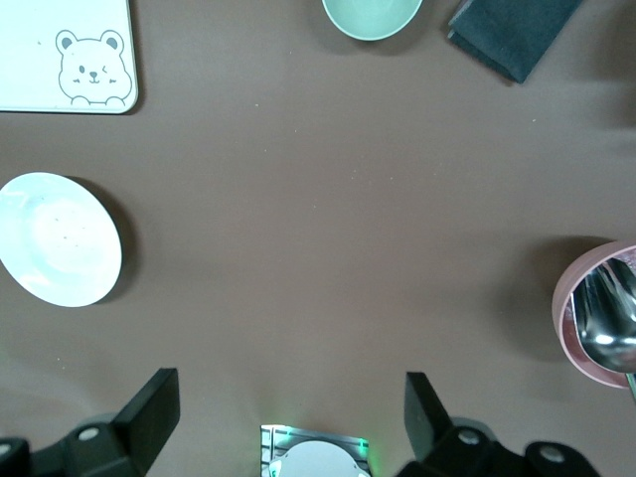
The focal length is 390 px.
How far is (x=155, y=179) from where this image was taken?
59.3 cm

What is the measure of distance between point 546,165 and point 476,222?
11.5cm

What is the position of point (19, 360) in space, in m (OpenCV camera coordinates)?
(-0.583, 0.233, 0.738)

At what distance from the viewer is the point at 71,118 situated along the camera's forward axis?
58.3cm

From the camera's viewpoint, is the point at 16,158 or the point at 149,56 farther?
the point at 16,158

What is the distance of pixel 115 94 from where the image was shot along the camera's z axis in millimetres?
559

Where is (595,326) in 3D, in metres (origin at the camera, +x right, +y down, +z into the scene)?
(0.359, 0.113, 0.496)

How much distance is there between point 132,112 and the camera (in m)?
0.57

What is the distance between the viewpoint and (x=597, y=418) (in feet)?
1.99

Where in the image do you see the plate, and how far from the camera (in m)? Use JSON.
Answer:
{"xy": [58, 239], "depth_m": 0.643}

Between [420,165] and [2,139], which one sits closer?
[420,165]

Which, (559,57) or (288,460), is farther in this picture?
(288,460)

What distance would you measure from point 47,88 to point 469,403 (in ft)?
2.71

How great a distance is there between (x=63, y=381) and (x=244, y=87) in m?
0.66

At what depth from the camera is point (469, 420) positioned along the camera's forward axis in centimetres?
64.0

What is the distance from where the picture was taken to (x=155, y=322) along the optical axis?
2.195 feet

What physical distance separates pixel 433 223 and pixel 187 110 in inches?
15.44

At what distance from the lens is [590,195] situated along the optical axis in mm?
515
